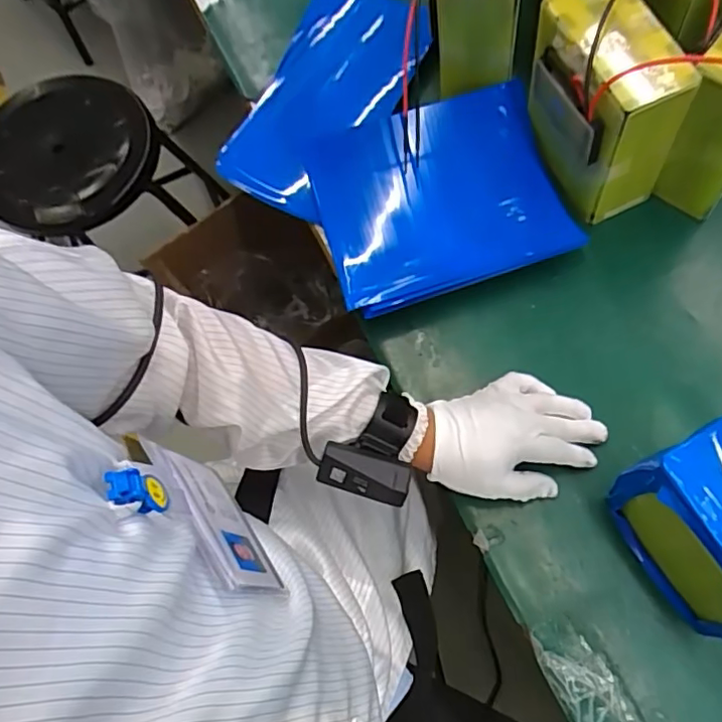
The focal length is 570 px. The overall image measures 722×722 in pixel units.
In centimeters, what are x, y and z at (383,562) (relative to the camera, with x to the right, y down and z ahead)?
(2.6, 20.1, 54.5)

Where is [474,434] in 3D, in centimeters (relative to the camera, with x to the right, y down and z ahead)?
(9.7, 6.2, 45.4)

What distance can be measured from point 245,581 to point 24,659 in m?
0.13

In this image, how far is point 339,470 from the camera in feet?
1.42

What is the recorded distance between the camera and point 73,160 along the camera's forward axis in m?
1.15

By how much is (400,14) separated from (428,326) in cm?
38.7

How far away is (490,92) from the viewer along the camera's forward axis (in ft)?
1.97

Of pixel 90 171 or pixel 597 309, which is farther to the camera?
pixel 90 171

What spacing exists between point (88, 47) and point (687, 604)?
6.215 ft

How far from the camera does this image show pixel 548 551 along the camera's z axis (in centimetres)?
46.3

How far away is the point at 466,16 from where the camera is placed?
1.755ft

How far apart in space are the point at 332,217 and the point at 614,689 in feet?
1.68

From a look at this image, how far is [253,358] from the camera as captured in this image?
43.4cm

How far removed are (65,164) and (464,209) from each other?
86.7 cm

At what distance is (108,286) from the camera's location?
0.35 metres

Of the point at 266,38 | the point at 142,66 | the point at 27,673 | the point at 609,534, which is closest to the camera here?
the point at 27,673

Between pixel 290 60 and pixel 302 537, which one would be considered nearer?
pixel 302 537

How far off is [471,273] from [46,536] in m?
0.42

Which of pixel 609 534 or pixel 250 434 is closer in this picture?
pixel 250 434

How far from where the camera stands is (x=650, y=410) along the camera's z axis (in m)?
0.50

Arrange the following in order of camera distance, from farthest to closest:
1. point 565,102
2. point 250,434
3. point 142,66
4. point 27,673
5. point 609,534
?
1. point 142,66
2. point 565,102
3. point 609,534
4. point 250,434
5. point 27,673

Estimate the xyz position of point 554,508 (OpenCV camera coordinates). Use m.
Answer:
(0.175, 0.133, 0.477)

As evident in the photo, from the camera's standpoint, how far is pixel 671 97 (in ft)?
1.47
